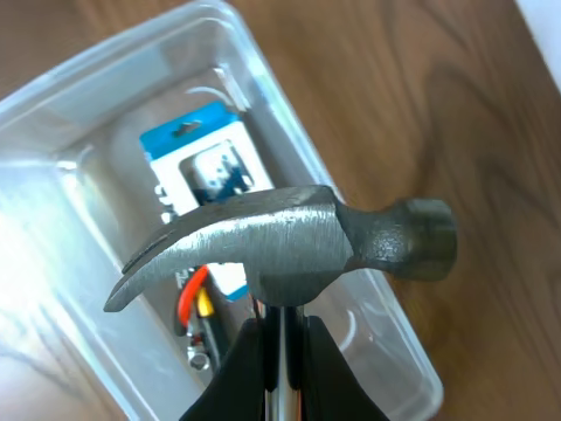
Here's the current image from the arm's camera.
Q1. Which is further into the scene, the hammer at (293, 239) or pixel (454, 154)?
A1. It would be pixel (454, 154).

